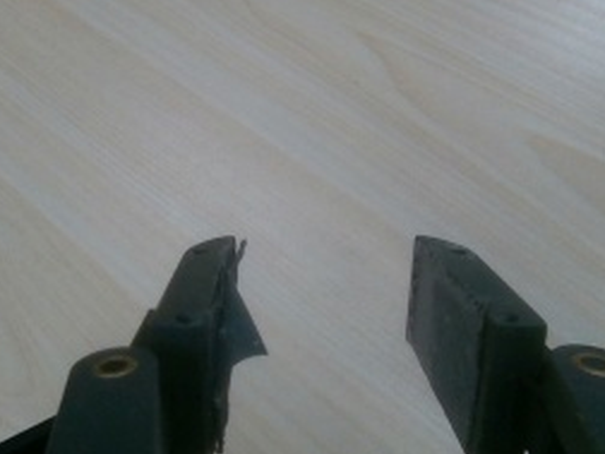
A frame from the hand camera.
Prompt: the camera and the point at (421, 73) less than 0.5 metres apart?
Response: yes

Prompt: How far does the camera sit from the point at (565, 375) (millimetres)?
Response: Looks like 68 millimetres.

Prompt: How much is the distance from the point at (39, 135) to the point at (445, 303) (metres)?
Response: Somewhere around 0.197 metres.

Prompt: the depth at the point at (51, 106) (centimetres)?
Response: Around 22.7 centimetres.

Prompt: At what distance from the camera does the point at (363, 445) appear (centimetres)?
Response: Roughly 16.4 centimetres.

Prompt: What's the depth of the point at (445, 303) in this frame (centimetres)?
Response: Depth: 8.8 centimetres.

